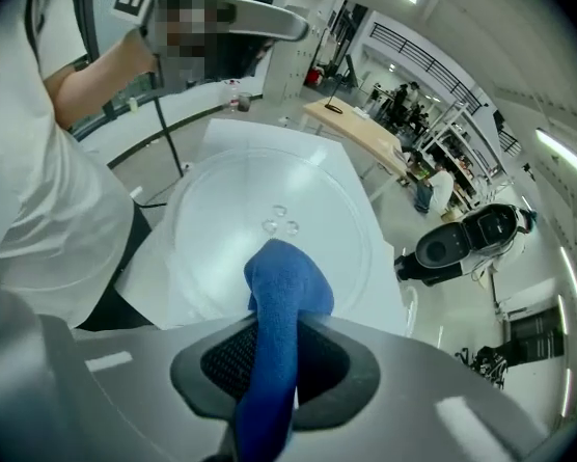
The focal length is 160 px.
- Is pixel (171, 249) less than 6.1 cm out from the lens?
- No
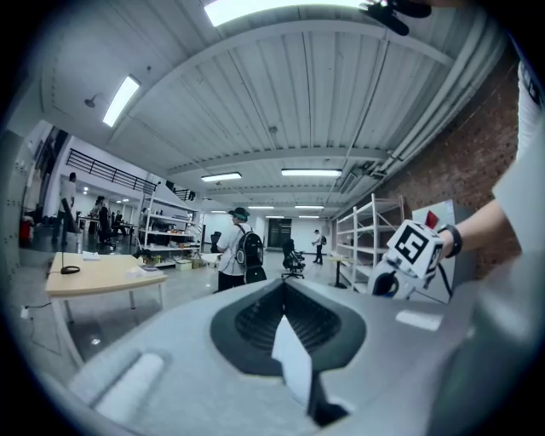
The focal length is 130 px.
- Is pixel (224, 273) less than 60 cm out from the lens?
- No
